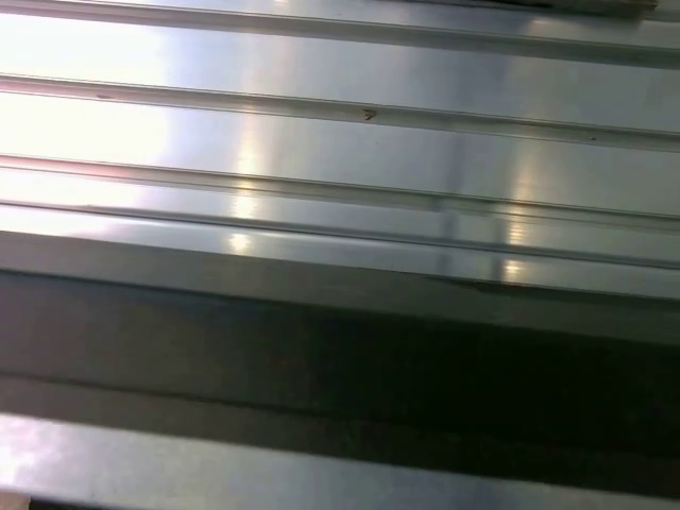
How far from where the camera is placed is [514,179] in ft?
0.689

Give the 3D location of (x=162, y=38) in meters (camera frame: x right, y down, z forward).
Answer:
(-0.090, -0.112, 0.210)

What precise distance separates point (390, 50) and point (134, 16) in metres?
0.129

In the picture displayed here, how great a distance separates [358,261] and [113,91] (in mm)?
154

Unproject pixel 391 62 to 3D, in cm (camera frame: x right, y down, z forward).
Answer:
(2.6, -9.9, 20.8)

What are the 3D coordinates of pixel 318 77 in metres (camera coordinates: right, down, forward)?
(-0.011, -0.092, 0.210)

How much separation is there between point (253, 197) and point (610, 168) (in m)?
0.181

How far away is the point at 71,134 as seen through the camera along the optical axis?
8.70 inches

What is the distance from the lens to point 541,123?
204 millimetres

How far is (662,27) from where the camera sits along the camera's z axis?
20.1 cm

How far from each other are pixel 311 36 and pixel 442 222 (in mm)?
116

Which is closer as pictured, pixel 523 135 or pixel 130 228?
pixel 523 135

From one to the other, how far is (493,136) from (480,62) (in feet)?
0.122

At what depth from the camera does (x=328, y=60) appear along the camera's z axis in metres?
0.210

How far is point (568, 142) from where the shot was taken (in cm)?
20.5

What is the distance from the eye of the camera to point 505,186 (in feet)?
0.691

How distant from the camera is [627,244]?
21.8cm

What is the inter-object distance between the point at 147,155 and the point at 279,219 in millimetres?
78

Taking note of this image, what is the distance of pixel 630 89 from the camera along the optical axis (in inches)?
7.96

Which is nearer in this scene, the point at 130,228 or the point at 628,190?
the point at 628,190
